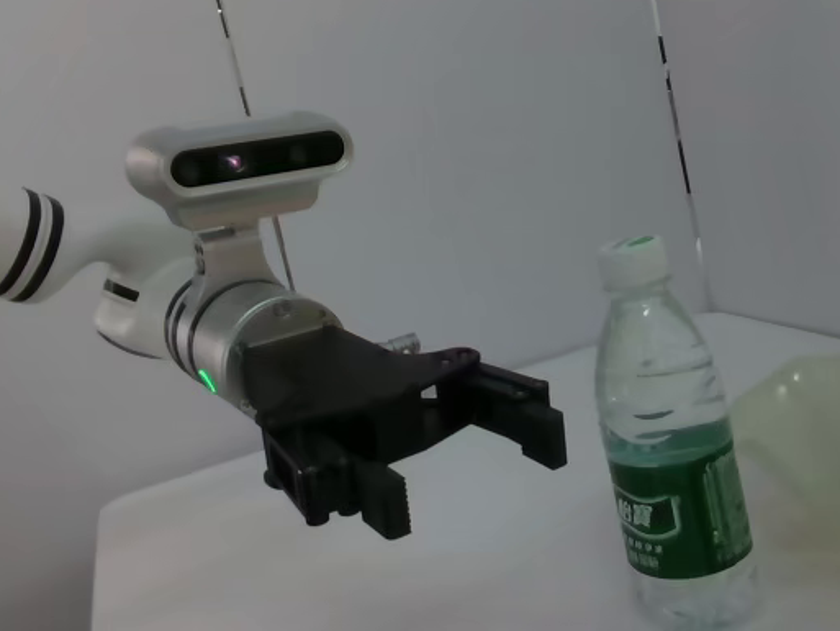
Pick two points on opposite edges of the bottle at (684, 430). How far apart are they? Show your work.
Physical span ≈ 5.7 cm
Edges: (603, 445), (729, 422)
Span in the image = sqrt((729 - 603)^2 + (445 - 422)^2) = 128 px
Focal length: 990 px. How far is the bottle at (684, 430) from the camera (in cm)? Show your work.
Distance = focal length * physical span / span in the image = 990 * 5.7 / 128 = 44.1 cm
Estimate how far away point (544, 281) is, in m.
0.935
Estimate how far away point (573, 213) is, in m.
0.937
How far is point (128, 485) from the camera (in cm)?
82.7
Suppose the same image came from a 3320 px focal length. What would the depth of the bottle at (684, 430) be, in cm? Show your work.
Distance = focal length * physical span / span in the image = 3320 * 5.7 / 128 = 147.8 cm
